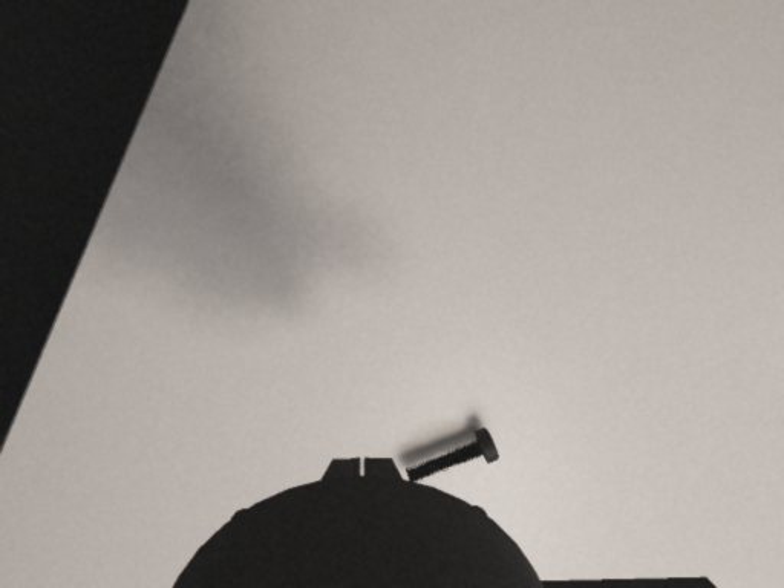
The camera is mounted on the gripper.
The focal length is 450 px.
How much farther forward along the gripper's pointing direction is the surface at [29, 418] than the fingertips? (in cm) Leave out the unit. 7.6
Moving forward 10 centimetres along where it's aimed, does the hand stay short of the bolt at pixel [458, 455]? no
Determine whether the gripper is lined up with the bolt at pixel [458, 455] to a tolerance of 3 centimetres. no
